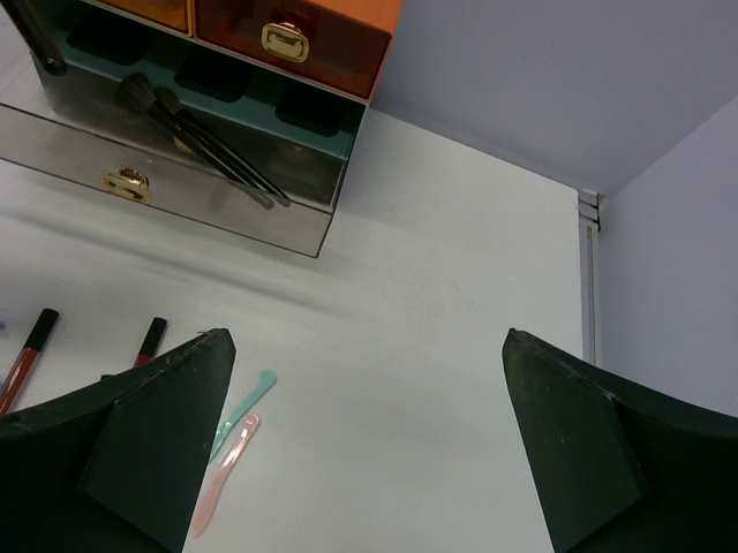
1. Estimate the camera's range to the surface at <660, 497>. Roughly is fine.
approximately 7 centimeters
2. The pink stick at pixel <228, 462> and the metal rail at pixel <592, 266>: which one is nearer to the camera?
the pink stick
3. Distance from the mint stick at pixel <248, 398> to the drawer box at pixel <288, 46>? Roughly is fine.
approximately 31 centimeters
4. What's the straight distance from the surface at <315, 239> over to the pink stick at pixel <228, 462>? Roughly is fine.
approximately 21 centimeters
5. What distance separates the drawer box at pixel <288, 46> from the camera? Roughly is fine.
approximately 37 centimeters
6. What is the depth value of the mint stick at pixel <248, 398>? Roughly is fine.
approximately 42 centimeters
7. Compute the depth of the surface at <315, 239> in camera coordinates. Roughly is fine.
approximately 38 centimeters
